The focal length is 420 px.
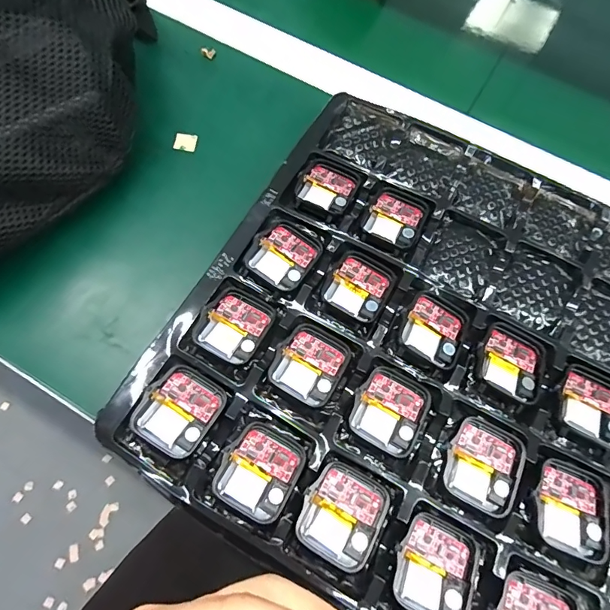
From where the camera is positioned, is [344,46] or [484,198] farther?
[344,46]

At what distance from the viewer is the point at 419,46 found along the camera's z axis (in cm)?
116.5

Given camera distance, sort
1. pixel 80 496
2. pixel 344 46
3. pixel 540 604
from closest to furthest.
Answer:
pixel 540 604 < pixel 80 496 < pixel 344 46

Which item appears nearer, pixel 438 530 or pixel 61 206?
pixel 438 530

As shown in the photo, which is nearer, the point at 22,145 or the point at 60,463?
the point at 22,145

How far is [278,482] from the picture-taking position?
210mm

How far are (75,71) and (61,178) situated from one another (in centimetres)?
6.2

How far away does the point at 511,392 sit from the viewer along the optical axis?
230 millimetres

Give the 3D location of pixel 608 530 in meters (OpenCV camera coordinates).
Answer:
(0.149, 0.111, 0.206)

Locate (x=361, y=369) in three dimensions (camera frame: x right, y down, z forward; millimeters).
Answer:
(32, 36, 233)

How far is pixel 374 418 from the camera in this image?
22.7cm

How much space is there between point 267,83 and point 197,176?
0.392 feet

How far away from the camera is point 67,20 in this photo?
246 mm

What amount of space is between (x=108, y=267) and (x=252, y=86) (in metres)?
0.200

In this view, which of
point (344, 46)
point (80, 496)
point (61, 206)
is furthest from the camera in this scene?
point (344, 46)

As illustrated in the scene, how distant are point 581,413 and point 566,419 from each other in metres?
0.010

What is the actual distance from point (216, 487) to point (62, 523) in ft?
2.665

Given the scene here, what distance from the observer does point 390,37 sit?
3.781 feet

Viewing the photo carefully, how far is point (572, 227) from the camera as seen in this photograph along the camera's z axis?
28.2 centimetres

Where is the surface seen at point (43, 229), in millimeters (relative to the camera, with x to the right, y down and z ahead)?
(-164, -48, 264)

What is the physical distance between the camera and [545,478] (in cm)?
21.5

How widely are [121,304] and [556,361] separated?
0.866 ft

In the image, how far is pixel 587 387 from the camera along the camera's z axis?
23.8 cm
